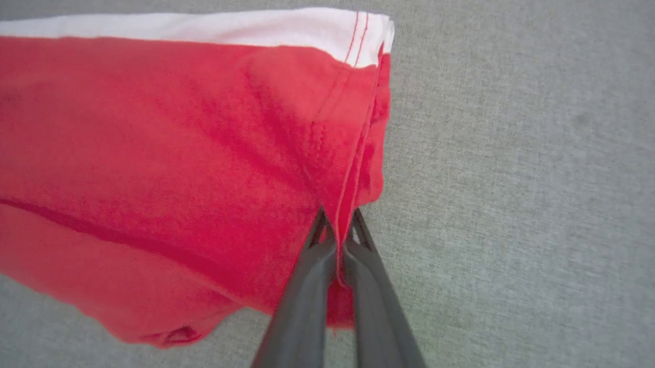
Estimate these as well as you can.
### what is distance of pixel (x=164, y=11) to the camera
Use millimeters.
165

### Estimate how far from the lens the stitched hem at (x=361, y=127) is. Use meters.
0.108

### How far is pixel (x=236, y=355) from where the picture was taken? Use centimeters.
11.6

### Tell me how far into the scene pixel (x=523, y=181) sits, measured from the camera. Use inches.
4.8

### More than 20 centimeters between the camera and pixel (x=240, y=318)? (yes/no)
No

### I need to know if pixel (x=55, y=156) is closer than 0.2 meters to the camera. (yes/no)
Yes

